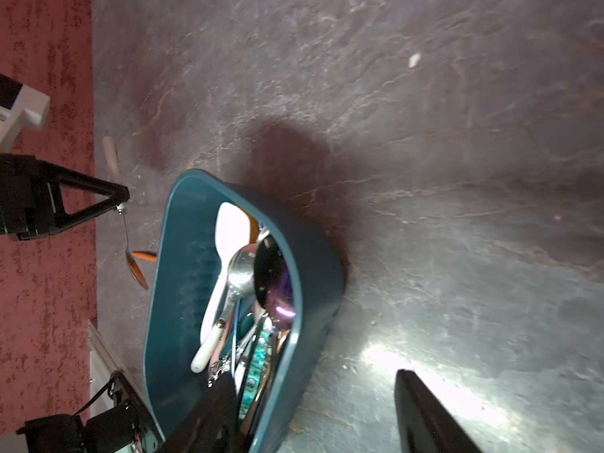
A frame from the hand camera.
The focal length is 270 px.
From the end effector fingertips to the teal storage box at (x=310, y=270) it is 6.7 cm.
